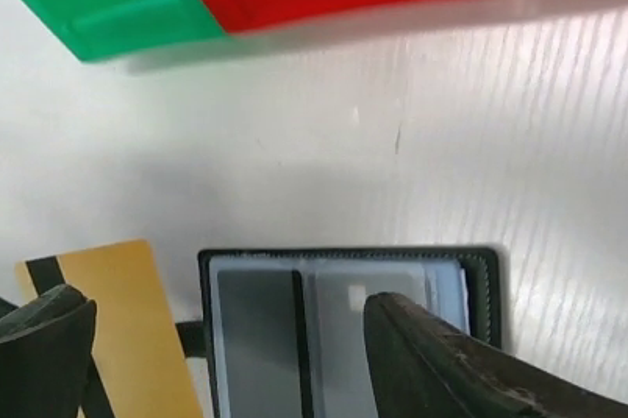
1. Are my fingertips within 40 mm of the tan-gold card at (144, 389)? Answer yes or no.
No.
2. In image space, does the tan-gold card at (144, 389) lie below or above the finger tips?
Below.
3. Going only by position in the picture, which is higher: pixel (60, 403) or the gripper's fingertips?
The gripper's fingertips.
